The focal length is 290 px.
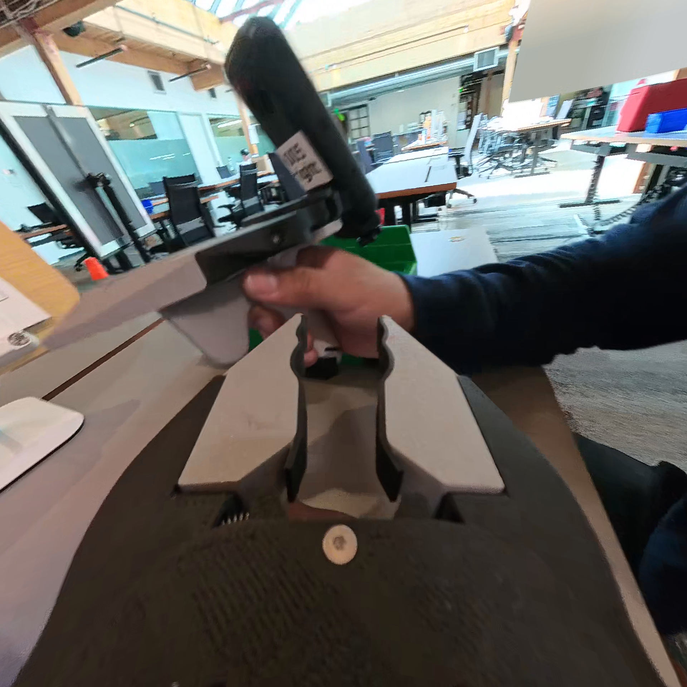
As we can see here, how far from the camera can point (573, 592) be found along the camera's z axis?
48mm

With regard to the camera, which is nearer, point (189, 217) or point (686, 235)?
point (686, 235)

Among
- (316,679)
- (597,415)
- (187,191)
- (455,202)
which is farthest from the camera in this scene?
(455,202)

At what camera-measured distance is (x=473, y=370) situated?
0.267 m

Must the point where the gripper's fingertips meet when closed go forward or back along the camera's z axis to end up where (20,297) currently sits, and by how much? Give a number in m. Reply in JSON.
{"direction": "forward", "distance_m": 0.114}

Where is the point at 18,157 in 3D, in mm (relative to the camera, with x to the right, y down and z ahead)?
(-653, -374, 579)

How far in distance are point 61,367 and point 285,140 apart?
1.672ft

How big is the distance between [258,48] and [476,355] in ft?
0.785

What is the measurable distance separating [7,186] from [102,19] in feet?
9.859

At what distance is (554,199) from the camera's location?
3586mm

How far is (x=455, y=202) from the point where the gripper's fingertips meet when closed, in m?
4.964

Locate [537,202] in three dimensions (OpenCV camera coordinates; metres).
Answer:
(2.418, -1.751, 3.584)

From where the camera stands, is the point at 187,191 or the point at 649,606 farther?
the point at 187,191

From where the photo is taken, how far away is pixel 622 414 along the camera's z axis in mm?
1066

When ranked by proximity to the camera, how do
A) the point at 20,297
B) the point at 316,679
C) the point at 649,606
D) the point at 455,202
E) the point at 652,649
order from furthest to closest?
the point at 455,202 → the point at 20,297 → the point at 649,606 → the point at 652,649 → the point at 316,679

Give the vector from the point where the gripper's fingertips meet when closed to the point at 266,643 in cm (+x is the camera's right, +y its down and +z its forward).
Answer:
(-1.0, 5.6, -11.3)

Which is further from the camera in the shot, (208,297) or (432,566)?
(208,297)

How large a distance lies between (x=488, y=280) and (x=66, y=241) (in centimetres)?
630.5

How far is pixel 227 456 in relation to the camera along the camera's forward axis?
0.224 feet

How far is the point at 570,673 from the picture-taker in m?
0.038

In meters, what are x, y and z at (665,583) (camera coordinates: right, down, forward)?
(0.234, 0.174, 0.209)

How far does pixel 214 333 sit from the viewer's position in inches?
5.77

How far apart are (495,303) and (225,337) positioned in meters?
0.209

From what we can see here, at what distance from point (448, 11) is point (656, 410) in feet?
22.979

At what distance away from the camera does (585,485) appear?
7.54 inches

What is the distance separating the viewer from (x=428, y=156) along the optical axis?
3.279 meters

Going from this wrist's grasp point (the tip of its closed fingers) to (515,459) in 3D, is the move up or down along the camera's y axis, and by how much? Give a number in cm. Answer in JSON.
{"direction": "down", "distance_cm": 4.2}
